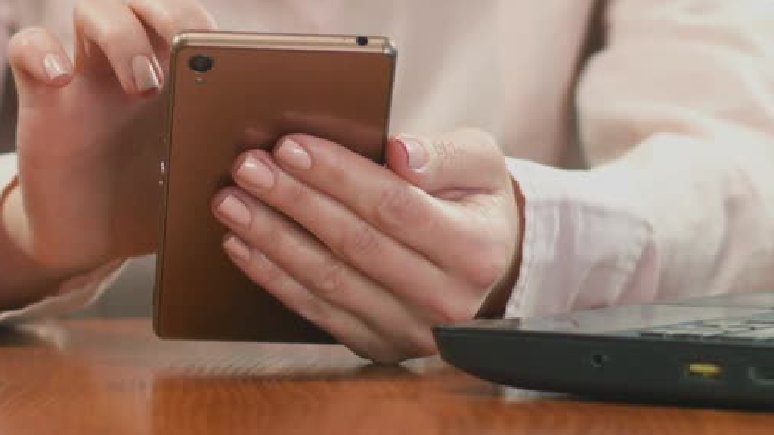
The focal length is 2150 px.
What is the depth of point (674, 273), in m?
0.846
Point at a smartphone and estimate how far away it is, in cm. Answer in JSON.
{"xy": [234, 124], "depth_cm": 68.0}
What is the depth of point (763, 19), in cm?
101.5
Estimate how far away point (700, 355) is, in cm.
61.0
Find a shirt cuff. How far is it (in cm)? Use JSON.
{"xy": [56, 301], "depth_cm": 83.7}
